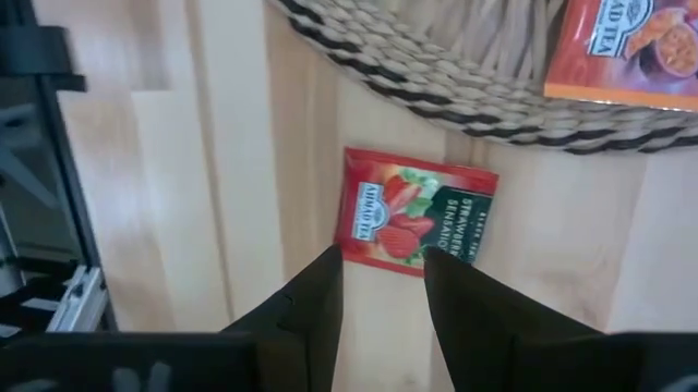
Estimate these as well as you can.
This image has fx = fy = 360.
> Along the gripper's pointing direction, would the red tea sachet at column 416, row 212 lie beyond a 9.7 centimetres advance?
no
> So if I just push forward from here, do I pass within 1 centimetre of the red tea sachet at column 416, row 212?
no
